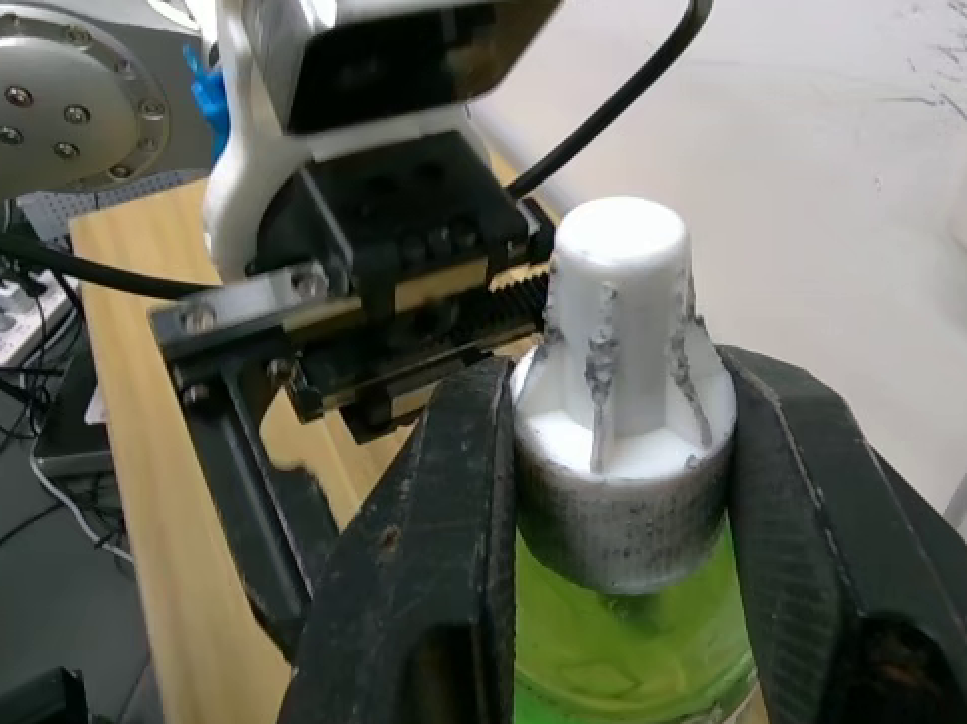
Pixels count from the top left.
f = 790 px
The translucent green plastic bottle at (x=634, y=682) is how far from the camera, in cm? approx. 9.9 centimeters
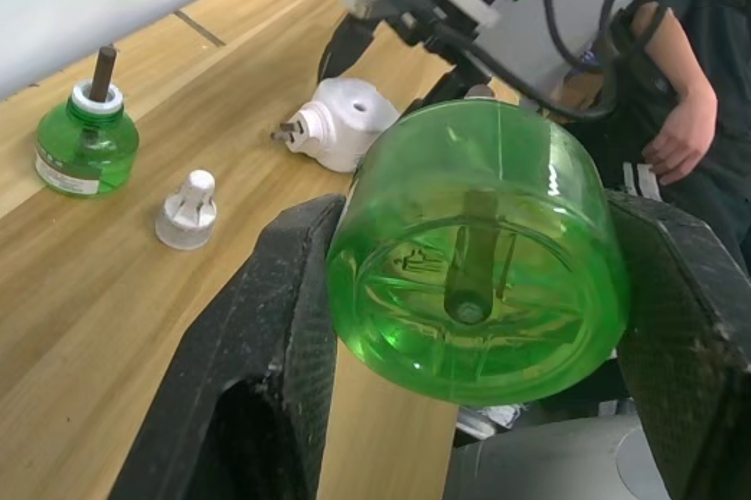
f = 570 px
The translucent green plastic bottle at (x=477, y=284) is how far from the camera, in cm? approx. 8.1 centimeters
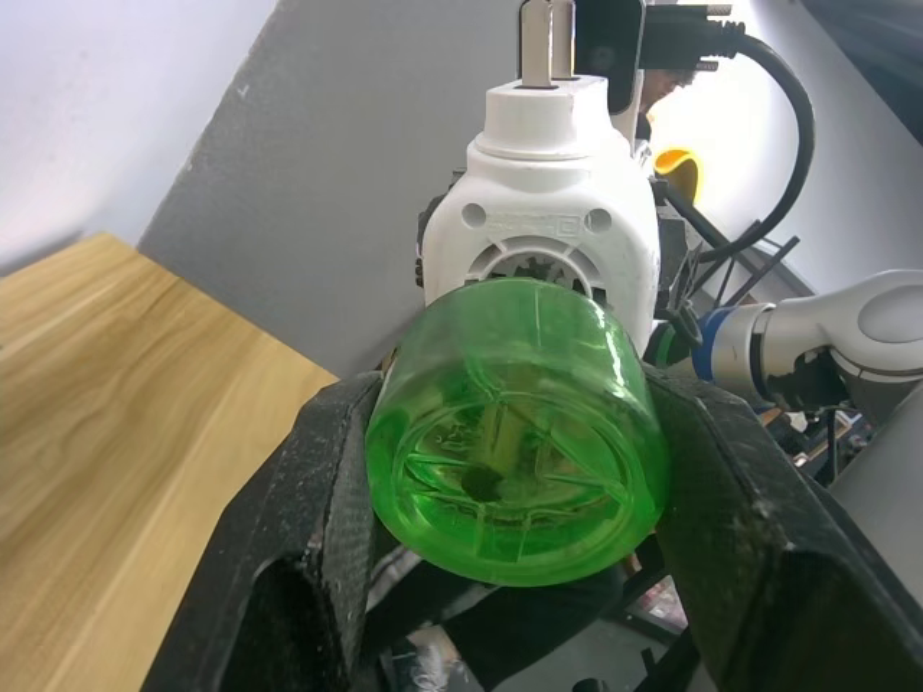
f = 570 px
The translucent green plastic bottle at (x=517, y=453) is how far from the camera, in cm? approx. 8.5 centimeters
